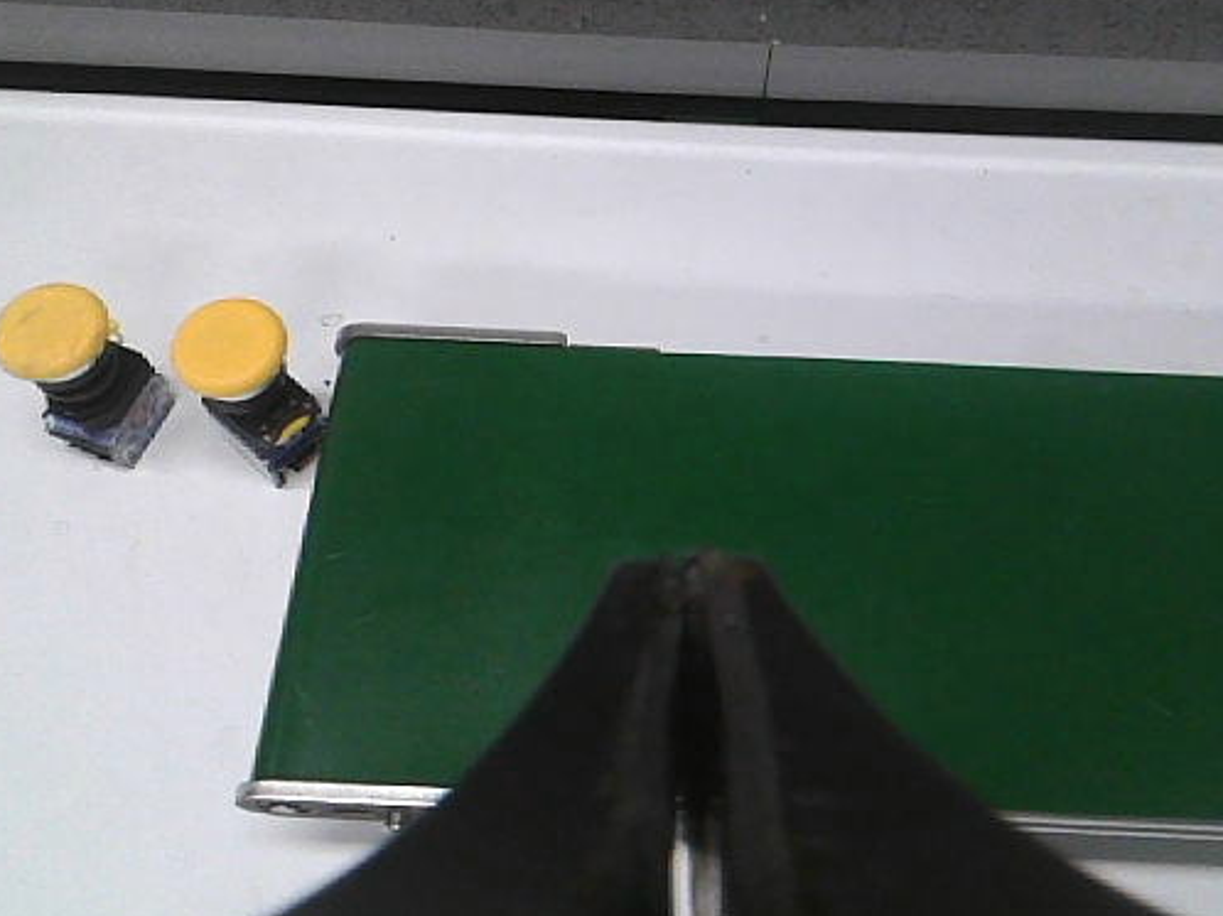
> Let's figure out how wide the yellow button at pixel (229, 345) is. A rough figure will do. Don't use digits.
Thirty-seven millimetres
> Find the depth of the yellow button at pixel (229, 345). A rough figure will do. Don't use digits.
Four hundred six millimetres
